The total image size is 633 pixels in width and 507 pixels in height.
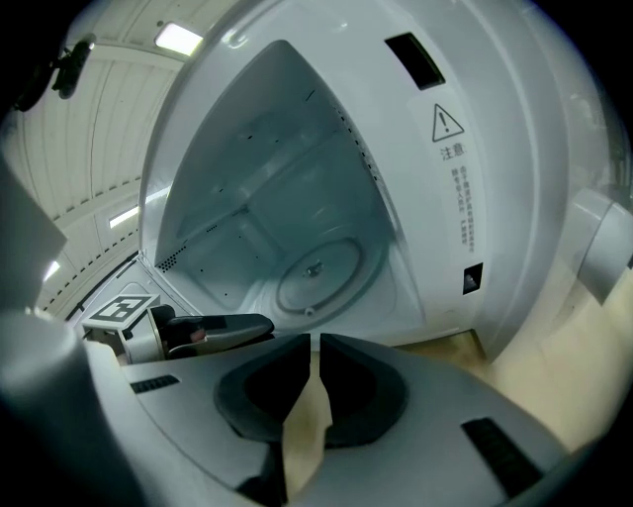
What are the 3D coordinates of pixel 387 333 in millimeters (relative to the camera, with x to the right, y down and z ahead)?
(61, 61, 111)

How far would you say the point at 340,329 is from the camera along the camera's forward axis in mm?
142

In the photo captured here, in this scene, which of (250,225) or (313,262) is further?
(250,225)

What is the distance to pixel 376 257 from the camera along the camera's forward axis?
0.630 feet

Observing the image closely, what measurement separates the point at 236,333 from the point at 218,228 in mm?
234

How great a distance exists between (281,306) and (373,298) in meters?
0.155

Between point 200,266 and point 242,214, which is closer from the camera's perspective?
point 200,266

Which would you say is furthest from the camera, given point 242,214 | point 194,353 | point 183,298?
point 242,214

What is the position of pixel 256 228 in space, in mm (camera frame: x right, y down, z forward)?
(-145, -81, 362)

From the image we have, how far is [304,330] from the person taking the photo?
16.8cm

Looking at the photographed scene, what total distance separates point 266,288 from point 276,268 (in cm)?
6.4

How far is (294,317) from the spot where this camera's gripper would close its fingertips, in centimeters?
10.2

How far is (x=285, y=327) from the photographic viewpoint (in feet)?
0.631

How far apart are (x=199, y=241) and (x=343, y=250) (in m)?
0.264

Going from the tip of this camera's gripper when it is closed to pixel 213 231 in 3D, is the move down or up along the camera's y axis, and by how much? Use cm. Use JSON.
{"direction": "up", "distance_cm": 11.0}

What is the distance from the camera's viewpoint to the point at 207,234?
249 mm

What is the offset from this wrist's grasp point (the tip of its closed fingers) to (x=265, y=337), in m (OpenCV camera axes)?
(-0.046, 0.031, 0.043)

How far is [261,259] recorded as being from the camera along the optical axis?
35.1 centimetres

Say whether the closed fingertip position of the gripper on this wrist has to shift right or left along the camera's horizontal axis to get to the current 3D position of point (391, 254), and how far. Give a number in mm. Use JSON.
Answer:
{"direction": "right", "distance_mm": 103}

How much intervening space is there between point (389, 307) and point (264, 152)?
259 mm

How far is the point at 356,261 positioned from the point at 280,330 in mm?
146

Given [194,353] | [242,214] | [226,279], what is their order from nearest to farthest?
[194,353], [226,279], [242,214]

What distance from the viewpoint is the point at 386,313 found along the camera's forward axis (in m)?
0.123

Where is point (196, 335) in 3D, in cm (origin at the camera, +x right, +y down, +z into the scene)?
(-10.8, 6.9, 10.9)

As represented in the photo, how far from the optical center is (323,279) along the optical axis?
0.769 ft

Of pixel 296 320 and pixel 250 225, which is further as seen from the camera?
pixel 250 225

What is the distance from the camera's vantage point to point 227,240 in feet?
0.959
